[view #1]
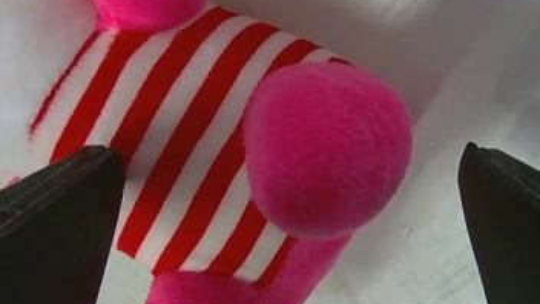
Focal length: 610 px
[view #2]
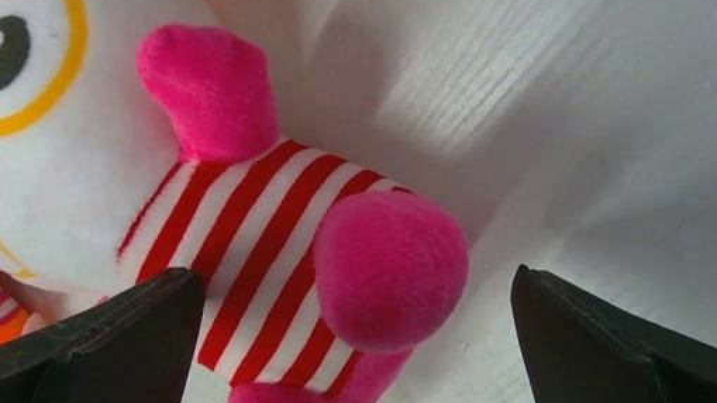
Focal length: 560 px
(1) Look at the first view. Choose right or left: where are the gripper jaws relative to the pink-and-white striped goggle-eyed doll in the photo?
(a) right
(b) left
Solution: a
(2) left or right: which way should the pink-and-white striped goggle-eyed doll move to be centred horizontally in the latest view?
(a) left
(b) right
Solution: b
